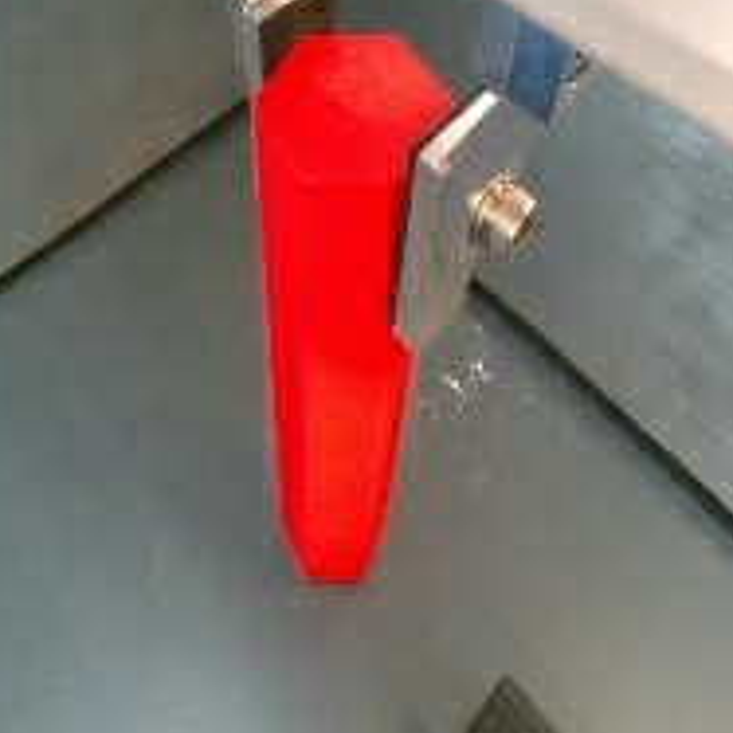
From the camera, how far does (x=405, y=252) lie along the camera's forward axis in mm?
118

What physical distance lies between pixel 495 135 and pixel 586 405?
20.6cm

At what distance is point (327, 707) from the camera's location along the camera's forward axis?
21.9 cm

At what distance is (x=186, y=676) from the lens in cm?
21.7

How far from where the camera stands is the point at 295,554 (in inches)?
9.18

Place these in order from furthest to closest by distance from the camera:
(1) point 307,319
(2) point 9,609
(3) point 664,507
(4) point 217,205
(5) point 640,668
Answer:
(4) point 217,205, (3) point 664,507, (5) point 640,668, (2) point 9,609, (1) point 307,319

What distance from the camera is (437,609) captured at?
0.786 ft

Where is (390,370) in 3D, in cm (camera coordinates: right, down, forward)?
(0.5, 0.1, 14.8)

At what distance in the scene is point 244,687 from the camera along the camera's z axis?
0.218m

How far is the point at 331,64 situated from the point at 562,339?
0.189 metres

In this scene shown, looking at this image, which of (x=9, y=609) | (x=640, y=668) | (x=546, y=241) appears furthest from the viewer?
(x=546, y=241)

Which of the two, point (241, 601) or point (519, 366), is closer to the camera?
point (241, 601)

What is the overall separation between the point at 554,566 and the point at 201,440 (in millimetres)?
150

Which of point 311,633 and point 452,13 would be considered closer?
point 311,633

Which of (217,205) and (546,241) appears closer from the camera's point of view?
(546,241)

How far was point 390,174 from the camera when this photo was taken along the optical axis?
11.5cm

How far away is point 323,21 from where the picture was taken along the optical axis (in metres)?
0.136

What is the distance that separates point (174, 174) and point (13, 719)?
21.3 centimetres

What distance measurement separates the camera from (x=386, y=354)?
144 mm

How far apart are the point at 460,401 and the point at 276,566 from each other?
0.332ft

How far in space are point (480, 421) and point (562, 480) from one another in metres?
0.039

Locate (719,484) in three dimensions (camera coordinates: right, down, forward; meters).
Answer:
(0.144, 0.036, 0.263)

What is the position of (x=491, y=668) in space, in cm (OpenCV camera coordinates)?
(4.6, 8.4, 23.2)
